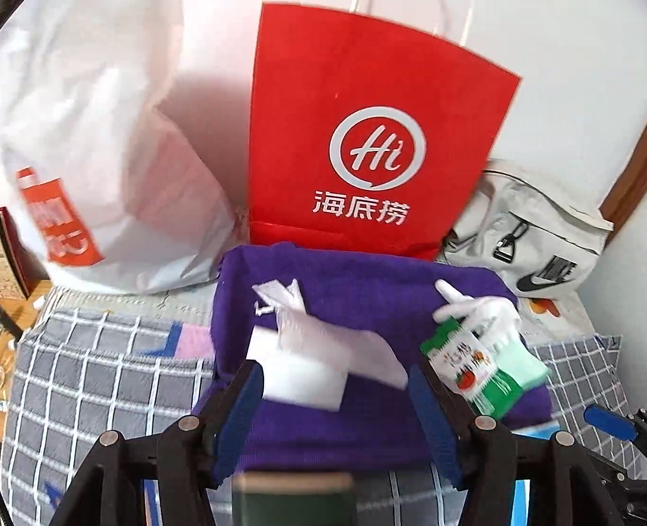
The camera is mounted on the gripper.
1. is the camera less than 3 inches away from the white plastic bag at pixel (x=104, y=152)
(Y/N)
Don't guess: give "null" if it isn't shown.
N.
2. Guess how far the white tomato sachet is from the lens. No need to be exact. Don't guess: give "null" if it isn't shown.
11 inches.
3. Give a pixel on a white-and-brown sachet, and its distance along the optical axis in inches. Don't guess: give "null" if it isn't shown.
null
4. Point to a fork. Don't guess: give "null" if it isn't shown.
null
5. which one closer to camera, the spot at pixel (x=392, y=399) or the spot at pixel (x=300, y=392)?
The spot at pixel (x=300, y=392).
